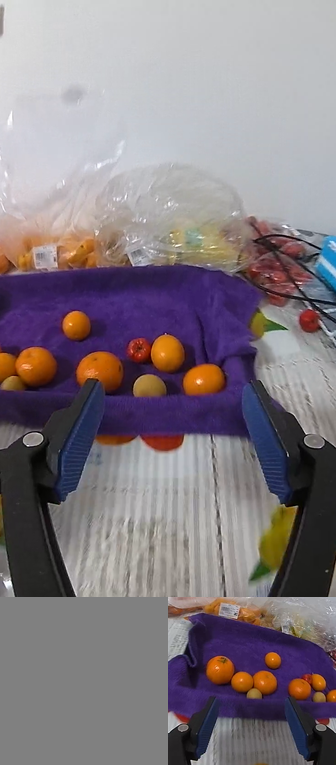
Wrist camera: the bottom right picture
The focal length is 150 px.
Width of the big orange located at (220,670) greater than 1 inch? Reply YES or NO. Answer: YES.
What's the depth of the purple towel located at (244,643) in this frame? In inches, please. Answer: Its depth is about 13.2 inches.
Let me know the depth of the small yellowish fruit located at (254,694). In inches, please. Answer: Maybe 8.3 inches.
